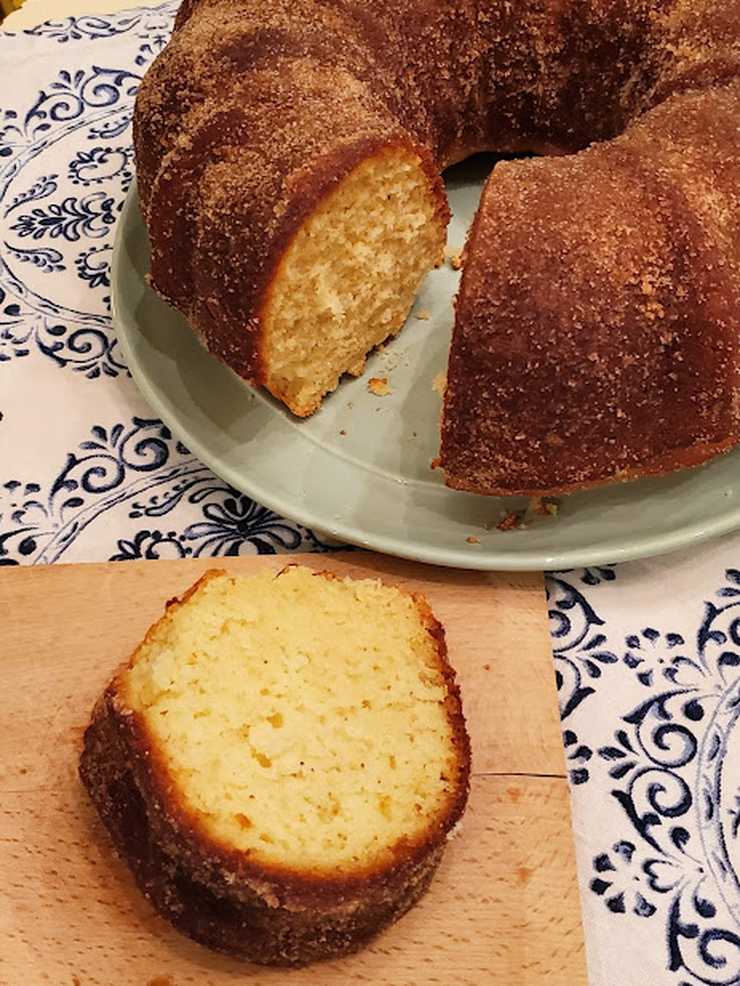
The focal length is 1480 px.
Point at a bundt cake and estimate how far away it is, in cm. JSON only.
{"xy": [282, 761], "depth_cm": 33.7}
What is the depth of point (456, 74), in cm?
46.4
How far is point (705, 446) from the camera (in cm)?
38.3
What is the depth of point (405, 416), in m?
0.429
